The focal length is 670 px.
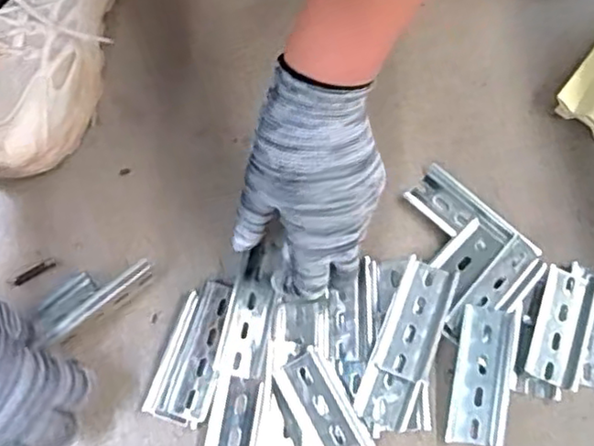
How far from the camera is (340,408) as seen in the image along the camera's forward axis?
43.5 cm

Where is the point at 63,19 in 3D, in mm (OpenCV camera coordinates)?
(-161, -143, 456)

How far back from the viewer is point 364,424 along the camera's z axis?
1.412 feet

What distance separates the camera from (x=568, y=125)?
50.1cm

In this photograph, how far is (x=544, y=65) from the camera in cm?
51.8

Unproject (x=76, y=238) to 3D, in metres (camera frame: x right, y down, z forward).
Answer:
(-0.154, 0.008, 0.479)

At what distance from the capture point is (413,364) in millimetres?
431

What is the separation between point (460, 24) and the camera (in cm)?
52.5

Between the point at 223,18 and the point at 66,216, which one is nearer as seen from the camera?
the point at 66,216

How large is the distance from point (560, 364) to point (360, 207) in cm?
17.4

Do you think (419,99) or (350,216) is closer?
(350,216)

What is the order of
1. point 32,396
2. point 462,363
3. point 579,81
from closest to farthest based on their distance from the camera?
point 32,396 → point 462,363 → point 579,81

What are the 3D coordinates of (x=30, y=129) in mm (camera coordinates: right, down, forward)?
(-182, -66, 461)

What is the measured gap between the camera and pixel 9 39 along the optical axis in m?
0.45

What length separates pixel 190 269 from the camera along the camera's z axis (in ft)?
1.54

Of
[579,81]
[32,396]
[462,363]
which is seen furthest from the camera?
[579,81]

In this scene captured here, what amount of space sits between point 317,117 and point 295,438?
0.20 m

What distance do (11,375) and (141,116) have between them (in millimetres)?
216

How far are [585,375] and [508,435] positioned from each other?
66mm

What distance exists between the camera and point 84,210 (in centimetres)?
48.6

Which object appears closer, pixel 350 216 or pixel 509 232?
pixel 350 216

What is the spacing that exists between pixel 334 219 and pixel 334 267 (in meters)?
0.04

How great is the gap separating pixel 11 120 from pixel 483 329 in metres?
0.35
